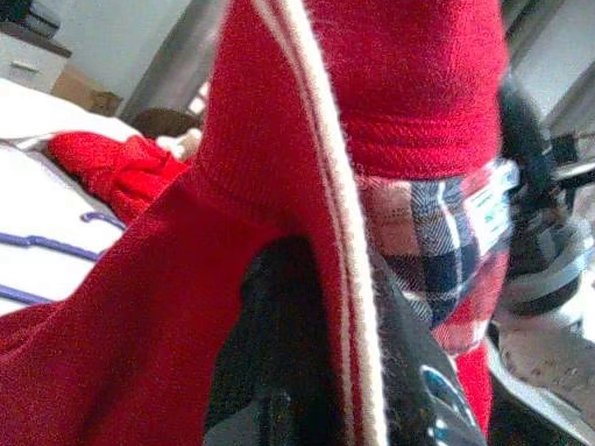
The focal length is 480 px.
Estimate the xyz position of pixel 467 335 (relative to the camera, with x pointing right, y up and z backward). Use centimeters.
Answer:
(5.6, -3.7, -15.7)

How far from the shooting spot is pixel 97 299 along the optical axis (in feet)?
0.36

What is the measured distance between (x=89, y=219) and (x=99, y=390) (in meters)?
0.33

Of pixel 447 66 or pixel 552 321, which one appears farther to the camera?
pixel 552 321

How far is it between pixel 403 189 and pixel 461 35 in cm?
3.2

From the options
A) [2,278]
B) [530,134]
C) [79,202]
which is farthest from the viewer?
[79,202]

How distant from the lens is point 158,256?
107 mm

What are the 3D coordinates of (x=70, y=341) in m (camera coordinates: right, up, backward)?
(-0.058, -0.030, -0.115)

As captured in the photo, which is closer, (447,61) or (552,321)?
(447,61)

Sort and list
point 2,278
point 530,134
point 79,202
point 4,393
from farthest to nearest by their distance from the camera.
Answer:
point 79,202
point 2,278
point 530,134
point 4,393

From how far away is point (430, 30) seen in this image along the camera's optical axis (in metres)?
0.09

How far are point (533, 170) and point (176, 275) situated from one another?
189mm

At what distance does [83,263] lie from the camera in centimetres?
34.1

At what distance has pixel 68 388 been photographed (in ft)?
0.39

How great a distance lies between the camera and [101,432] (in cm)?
12.0

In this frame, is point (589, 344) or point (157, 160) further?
point (157, 160)

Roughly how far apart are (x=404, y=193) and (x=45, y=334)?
98 millimetres

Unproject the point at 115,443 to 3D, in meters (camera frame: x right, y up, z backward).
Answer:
(-0.047, -0.057, -0.118)

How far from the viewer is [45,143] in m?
0.48

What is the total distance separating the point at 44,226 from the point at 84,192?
0.12 metres

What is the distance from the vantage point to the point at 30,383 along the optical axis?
124 millimetres

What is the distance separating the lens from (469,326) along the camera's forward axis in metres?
0.15

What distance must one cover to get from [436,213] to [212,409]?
63 mm
